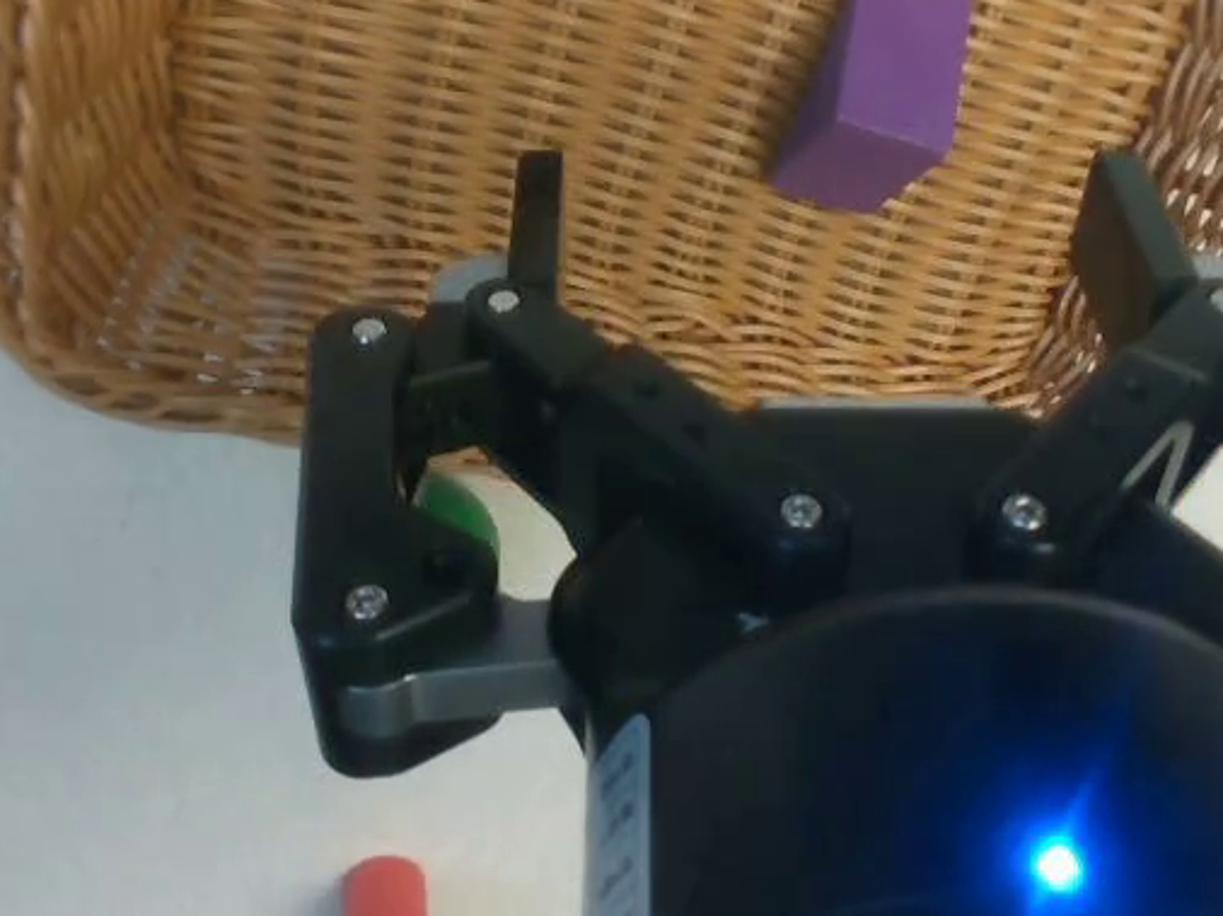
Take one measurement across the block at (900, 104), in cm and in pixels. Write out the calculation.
Physical size ≈ 3.6 cm
Edge pixels: (815, 66), (954, 129)
Size in the image = sqrt((954 - 815)^2 + (129 - 66)^2) = 153 px
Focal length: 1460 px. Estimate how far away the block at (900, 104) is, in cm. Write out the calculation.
Depth = focal length * physical size / size in the image = 1460 * 3.6 / 153 = 34.4 cm
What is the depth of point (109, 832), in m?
0.481
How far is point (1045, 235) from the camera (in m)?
0.395
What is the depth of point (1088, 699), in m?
0.112
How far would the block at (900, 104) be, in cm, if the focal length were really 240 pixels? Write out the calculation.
Depth = focal length * physical size / size in the image = 240 * 3.6 / 153 = 5.6 cm
